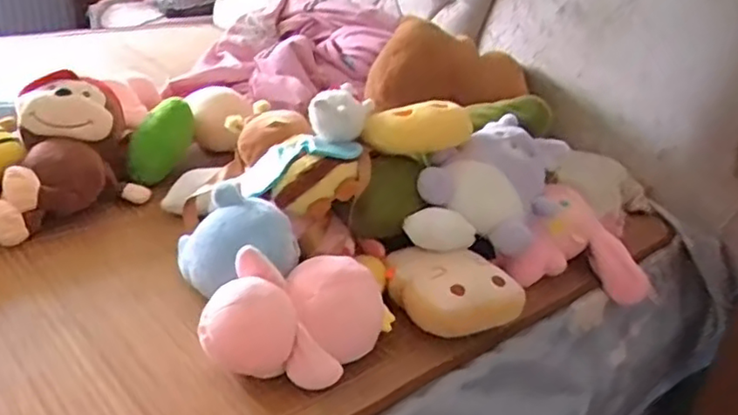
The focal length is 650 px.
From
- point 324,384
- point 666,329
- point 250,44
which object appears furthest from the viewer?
point 250,44

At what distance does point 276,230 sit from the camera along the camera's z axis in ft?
2.757

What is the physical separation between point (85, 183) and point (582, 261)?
0.819 m

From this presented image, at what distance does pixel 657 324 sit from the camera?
1114 mm

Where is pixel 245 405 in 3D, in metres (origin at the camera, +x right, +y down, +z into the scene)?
(-0.138, 0.222, 0.727)

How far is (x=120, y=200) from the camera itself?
1.136 meters

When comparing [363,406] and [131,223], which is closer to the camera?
[363,406]

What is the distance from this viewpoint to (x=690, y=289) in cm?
120.7

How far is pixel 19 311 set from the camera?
838mm

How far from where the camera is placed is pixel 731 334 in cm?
119.0

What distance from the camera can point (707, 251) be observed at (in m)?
1.190

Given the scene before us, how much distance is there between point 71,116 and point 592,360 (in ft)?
3.135

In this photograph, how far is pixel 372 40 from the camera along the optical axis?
5.030ft

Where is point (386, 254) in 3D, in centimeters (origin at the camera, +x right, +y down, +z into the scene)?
(2.6, 6.7, 93.7)

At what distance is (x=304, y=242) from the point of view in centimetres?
91.1

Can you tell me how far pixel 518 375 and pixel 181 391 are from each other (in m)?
0.453

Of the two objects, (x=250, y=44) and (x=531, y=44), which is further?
(x=250, y=44)

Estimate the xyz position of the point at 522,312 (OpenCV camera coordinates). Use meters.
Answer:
(0.212, 0.145, 0.896)

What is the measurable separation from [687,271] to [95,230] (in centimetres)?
104.5

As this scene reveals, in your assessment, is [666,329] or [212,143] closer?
[666,329]

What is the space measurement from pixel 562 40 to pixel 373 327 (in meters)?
0.791

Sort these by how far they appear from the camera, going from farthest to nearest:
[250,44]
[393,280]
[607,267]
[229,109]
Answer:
[250,44], [229,109], [607,267], [393,280]

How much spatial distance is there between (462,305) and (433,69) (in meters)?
0.623
